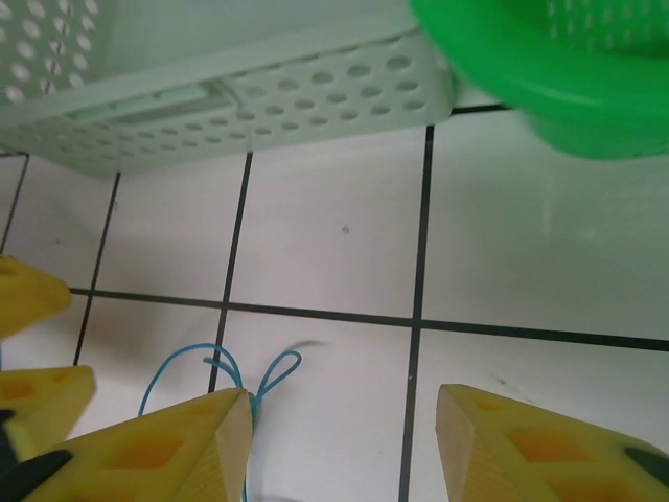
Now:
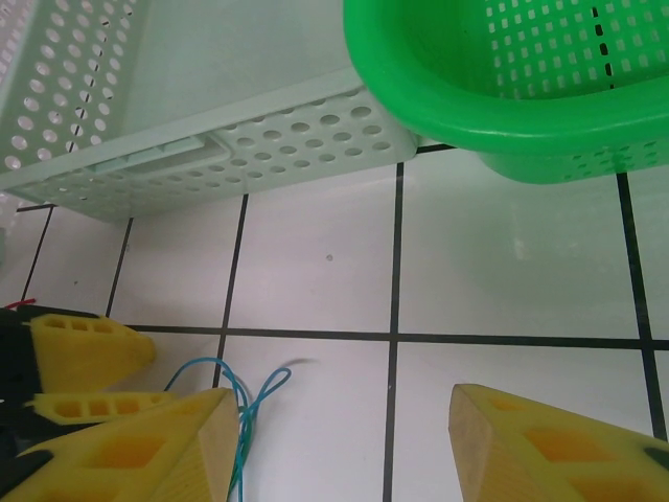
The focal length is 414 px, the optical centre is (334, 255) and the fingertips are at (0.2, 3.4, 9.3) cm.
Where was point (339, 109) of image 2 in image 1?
[372, 58]
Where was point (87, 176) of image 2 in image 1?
[67, 124]
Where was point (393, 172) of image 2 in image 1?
[422, 135]
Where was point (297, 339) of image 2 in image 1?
[307, 319]
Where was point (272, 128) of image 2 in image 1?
[289, 77]
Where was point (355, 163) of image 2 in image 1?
[380, 123]
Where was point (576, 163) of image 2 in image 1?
[653, 140]
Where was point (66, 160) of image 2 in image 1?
[42, 104]
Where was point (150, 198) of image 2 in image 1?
[139, 151]
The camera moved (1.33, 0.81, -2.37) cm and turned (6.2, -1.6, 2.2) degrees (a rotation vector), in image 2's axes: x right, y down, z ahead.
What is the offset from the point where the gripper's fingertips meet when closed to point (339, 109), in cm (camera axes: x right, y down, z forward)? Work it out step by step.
Match in image 1: (372, 58)
Lens distortion: small
With the camera's turn undone = (372, 58) rotated by (-6.2, 1.6, -2.2) degrees = (375, 109)
Shift in x = 375 - 339 = 36 px
Pixels from centre = 375 - 334 = 41 px
Depth = (focal length · move right - pixels from centre · move ahead) / shift = (414 · 1.33 - 41 · (-2.37)) / 36 = (550.62 - (-97.17)) / 36 = 647.79 / 36 = 18.0 cm
Right of the camera = (x - centre x) · depth / focal length = (339 - 334) · 18.0 / 414 = 0.2 cm
Down from the camera = (y - centre y) · depth / focal length = (109 - 255) · 18.0 / 414 = -6.3 cm
From the fingertips = (right, down, depth) - fingertips = (0.2, -6.3, 18.0) - (0.2, 3.4, 9.3) = (0.0, -9.7, 8.7) cm
Is that point where the fingertips would close? no
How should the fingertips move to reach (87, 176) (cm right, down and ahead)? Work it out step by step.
Match in image 1: (67, 124)
Lens distortion: small
With the camera's turn undone = (67, 124) rotated by (-6.2, 1.6, -2.2) degrees = (86, 183)
Shift in y = 183 - 176 = 7 px, too small to triangulate
Depth ≈ 22.7 cm
Right of the camera ≈ -13.7 cm
Down from the camera ≈ -4.4 cm
From the fingertips = (right, down, depth) - fingertips = (-13.7, -4.4, 22.7) - (0.2, 3.4, 9.3) = (-13.9, -7.8, 13.4) cm
Is that point where the fingertips would close? no
